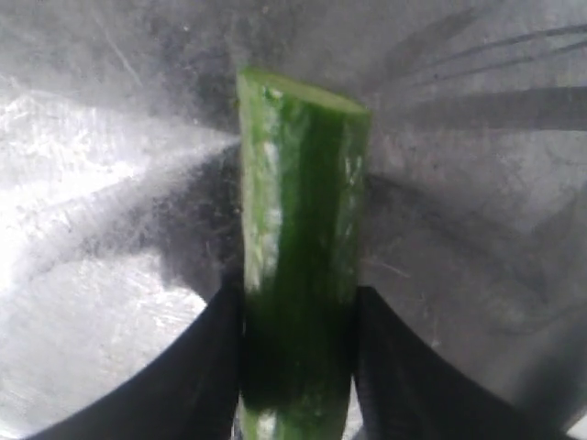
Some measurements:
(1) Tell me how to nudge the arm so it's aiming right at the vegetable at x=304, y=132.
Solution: right by 0.1 cm / up by 5.3 cm
